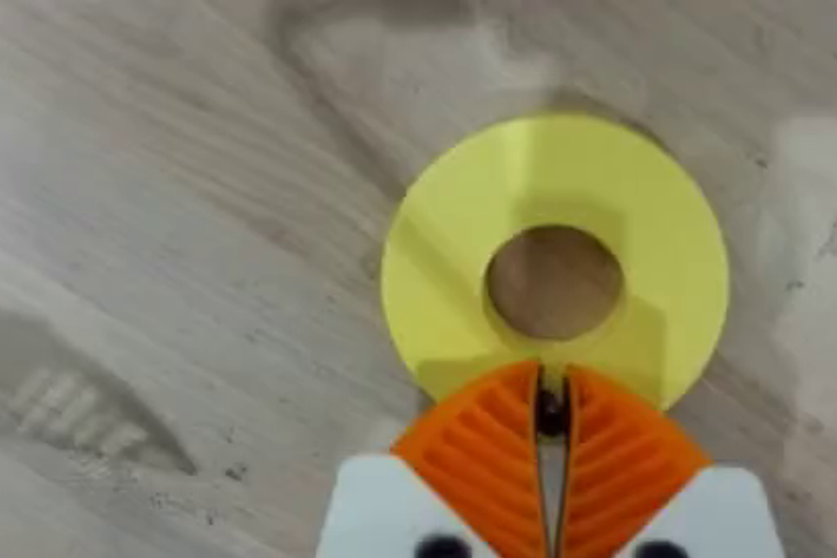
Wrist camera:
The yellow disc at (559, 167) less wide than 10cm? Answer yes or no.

Yes.

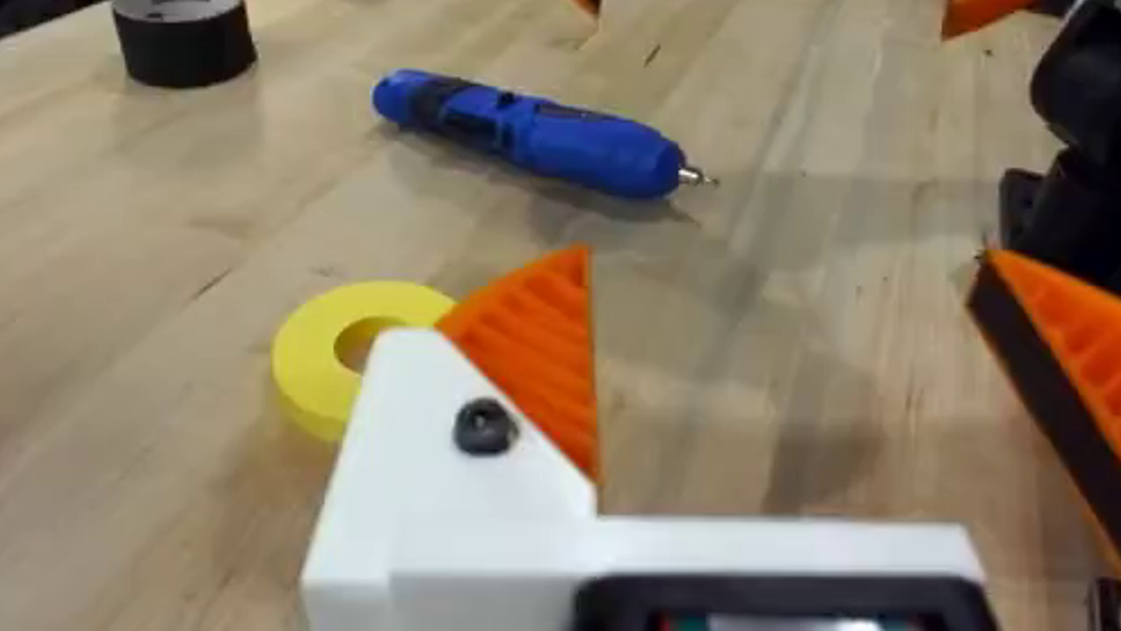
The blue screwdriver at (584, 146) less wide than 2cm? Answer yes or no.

No.

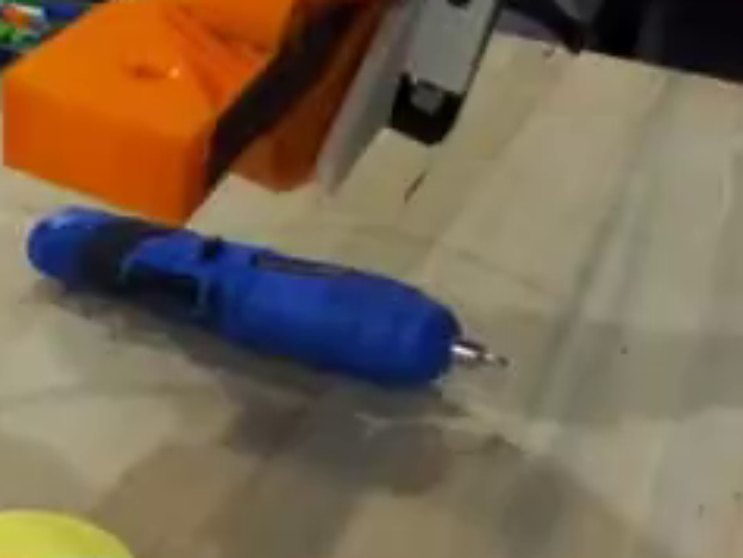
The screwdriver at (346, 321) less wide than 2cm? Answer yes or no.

No.

